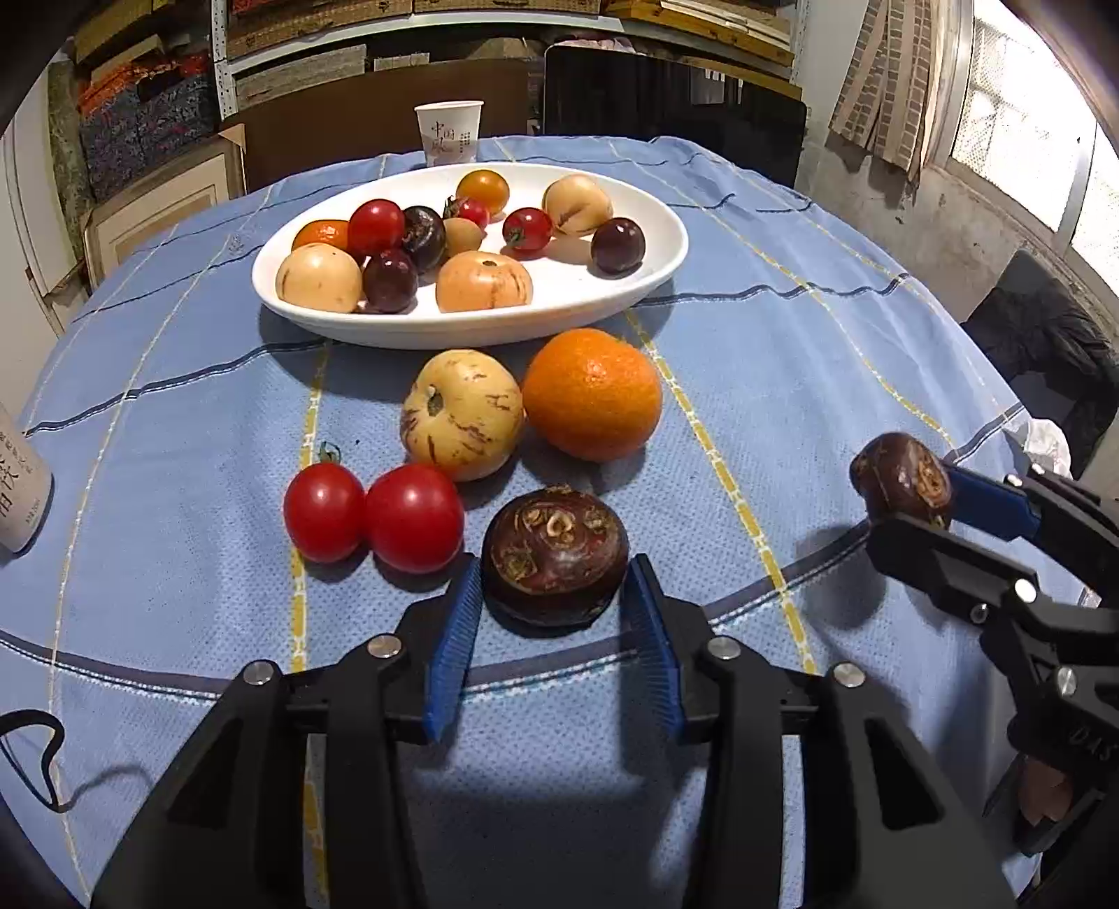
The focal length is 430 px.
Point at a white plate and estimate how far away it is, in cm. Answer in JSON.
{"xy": [429, 329], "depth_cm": 14.5}
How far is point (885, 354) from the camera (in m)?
0.220
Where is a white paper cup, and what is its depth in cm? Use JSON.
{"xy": [448, 124], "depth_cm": 32.8}
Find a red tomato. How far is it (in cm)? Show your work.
Location: (413, 509)
Endpoints: (415, 463), (415, 573)
Apparent size = 573 − 463 = 110 px
Physical size ≈ 3.1 cm
Distance from the camera = focal length × physical size ÷ apparent size = 430 × 3.1 ÷ 110 = 12.1 cm
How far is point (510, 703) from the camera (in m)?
0.105
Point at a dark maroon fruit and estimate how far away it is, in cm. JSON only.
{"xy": [899, 477], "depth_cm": 8.9}
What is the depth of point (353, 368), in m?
0.180
